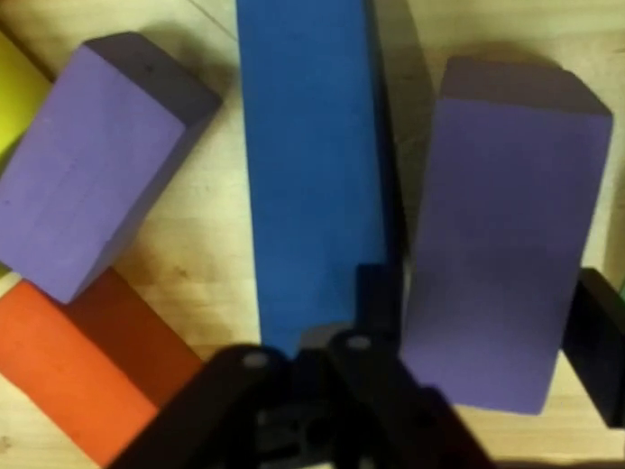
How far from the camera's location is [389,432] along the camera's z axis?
9.1cm

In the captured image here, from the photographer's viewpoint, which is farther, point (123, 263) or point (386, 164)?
point (123, 263)

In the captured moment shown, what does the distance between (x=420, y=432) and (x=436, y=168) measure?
0.218 feet

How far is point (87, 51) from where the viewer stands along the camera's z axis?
7.34 inches

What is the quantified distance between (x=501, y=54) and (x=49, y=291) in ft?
0.529

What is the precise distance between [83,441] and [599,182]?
7.62 inches

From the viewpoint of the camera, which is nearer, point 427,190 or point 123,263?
point 427,190

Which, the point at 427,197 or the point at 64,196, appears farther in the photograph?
the point at 64,196

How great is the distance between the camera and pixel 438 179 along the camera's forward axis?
0.465ft

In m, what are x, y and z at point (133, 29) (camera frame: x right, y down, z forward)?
(-0.058, -0.067, 0.220)

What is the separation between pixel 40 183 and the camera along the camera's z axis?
7.99 inches

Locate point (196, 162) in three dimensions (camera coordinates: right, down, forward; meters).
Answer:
(-0.040, -0.025, 0.236)

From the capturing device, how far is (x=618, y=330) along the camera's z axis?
0.427 ft

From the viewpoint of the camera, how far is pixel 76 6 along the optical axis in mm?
220

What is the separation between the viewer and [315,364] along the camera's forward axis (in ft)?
0.407

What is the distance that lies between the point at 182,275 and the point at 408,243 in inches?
3.41

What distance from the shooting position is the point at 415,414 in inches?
3.72

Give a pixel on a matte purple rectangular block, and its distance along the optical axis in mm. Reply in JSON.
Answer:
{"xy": [506, 228], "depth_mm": 142}
